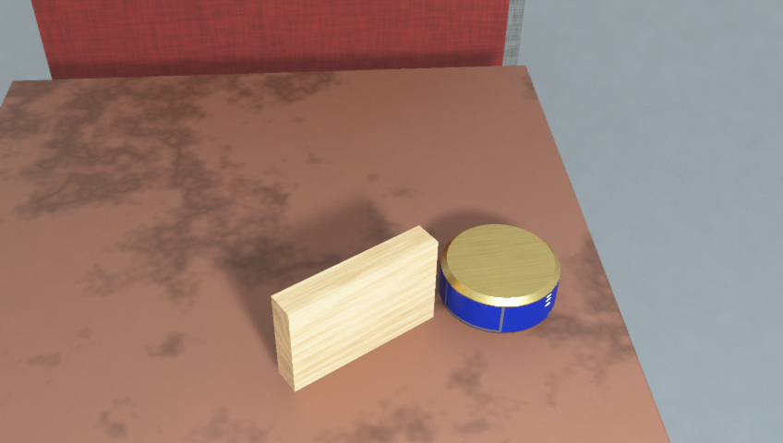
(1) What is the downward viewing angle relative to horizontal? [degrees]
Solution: 40°.
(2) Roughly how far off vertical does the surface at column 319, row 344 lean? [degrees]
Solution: 0°.
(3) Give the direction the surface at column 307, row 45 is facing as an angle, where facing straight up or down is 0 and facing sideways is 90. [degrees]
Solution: 90°.
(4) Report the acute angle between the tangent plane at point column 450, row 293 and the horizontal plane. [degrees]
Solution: 90°.
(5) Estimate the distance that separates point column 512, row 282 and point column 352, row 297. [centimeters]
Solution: 11.9cm.
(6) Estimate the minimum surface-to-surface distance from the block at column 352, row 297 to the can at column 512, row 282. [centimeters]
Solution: 1.0cm.
